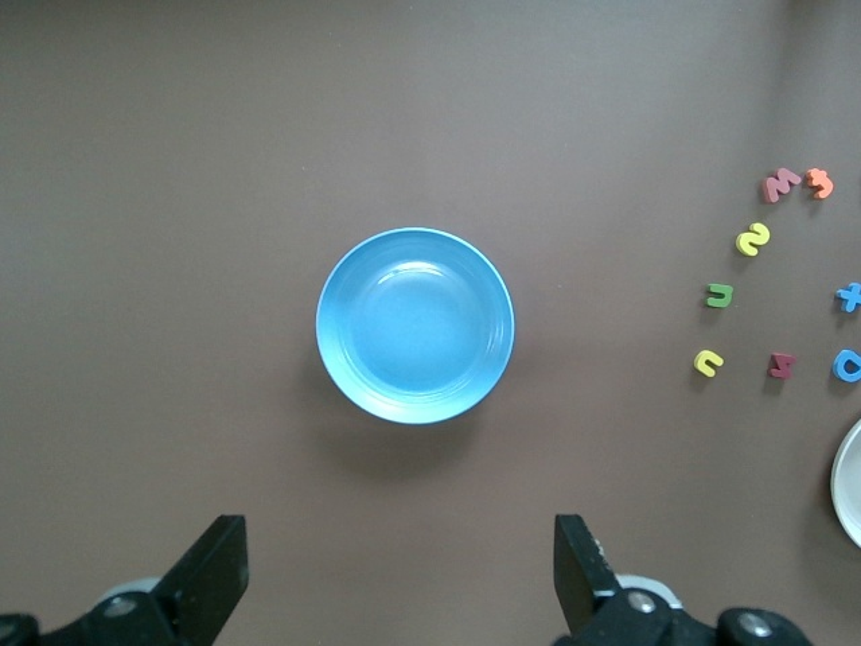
What forward distance along the tool axis separates the fingertips from the blue plate seen at (415,326)? around 37.9 centimeters
Seen from my wrist camera, is the blue plate seen at (415,326) above or below my line, and how far? up by 3.2 centimeters
